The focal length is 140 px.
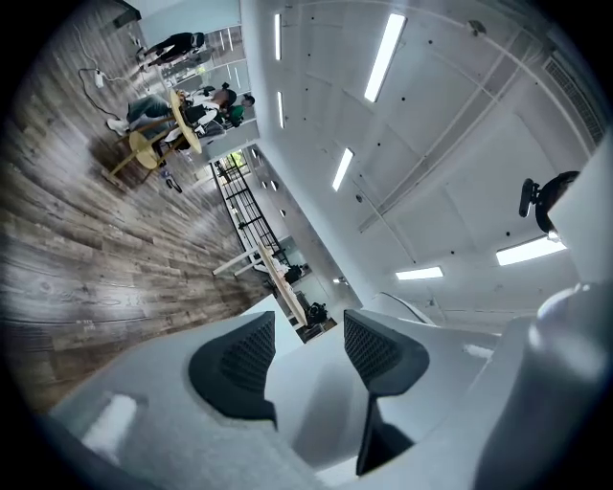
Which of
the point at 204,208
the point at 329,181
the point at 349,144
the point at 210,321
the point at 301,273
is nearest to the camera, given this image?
the point at 210,321

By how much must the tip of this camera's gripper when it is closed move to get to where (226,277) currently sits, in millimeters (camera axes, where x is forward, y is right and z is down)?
(1777, -1179, 445)

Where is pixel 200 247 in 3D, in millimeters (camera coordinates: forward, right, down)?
(1570, -1347, 61)

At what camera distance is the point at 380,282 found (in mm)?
4333

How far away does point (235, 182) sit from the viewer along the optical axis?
461.2 cm

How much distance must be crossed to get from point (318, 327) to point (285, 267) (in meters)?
4.22

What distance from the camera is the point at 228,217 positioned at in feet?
12.87

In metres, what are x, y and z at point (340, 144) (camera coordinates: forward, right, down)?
(3.301, 0.848, -2.552)

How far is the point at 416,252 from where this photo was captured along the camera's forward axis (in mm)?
2681

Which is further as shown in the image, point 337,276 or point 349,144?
point 337,276

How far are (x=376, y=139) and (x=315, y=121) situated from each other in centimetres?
230.5

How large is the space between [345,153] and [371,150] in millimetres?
813

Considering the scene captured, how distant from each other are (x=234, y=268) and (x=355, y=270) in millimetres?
3177

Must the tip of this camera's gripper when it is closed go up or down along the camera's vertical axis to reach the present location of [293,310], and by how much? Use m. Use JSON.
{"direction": "down", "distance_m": 0.717}

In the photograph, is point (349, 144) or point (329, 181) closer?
point (349, 144)

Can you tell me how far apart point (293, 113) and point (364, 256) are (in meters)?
5.46

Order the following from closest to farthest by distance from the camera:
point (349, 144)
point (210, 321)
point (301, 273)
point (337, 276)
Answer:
1. point (210, 321)
2. point (349, 144)
3. point (301, 273)
4. point (337, 276)

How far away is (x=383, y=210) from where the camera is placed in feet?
9.71

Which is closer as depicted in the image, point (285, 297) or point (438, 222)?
point (285, 297)

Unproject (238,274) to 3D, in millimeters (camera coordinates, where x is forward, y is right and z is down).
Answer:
(2249, -1152, 531)

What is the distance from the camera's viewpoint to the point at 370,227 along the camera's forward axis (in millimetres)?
3827

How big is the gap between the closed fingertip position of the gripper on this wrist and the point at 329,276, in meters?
5.41

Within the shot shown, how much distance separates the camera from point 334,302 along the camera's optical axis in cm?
518.8

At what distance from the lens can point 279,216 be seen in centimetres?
544.5

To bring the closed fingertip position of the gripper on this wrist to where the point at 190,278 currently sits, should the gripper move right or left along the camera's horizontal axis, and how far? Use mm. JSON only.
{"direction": "left", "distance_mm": 1088}

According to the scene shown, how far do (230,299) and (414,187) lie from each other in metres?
3.24

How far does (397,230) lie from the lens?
2.94 meters
